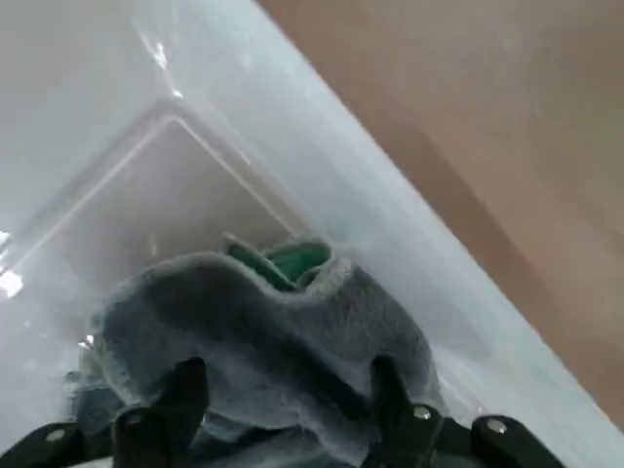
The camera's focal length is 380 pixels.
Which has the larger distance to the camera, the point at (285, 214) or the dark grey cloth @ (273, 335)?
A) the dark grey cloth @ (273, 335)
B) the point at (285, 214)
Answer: B
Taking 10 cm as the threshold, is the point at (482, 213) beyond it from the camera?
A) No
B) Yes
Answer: B
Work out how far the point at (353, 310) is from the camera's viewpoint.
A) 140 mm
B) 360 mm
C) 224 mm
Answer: A
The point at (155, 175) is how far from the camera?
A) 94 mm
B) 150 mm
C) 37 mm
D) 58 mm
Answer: B
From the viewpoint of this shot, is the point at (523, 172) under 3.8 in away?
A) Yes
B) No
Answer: B
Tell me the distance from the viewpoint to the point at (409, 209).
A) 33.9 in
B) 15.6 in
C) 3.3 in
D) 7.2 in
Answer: D
